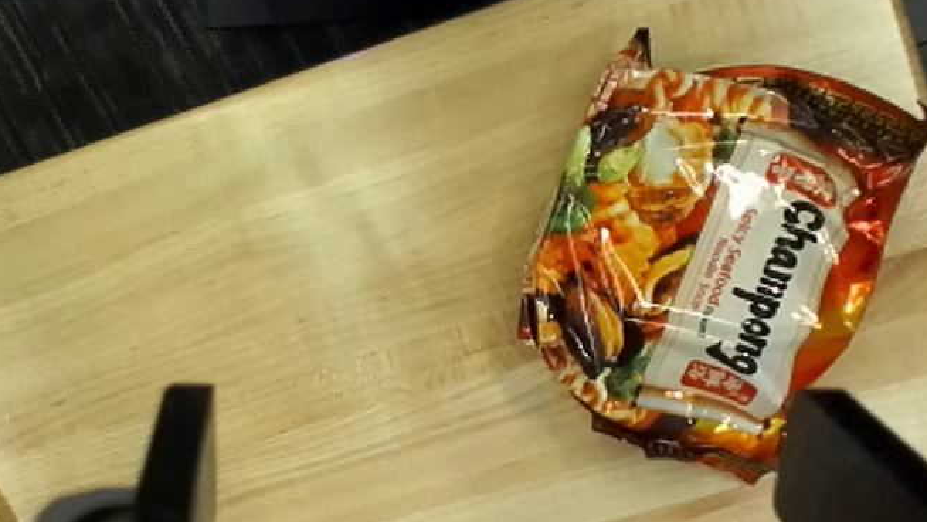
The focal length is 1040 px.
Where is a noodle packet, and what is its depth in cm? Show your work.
Location: (736, 173)
Edge pixels: (636, 443), (779, 68)
Apparent span = √((779 - 636)² + (443 - 68)²) = 401 px
Physical span ≈ 16.1 cm
Depth = focal length · physical span / apparent span = 1040 · 16.1 / 401 = 41.8 cm
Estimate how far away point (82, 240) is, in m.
0.49
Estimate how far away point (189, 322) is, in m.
0.49
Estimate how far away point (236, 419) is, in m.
0.49
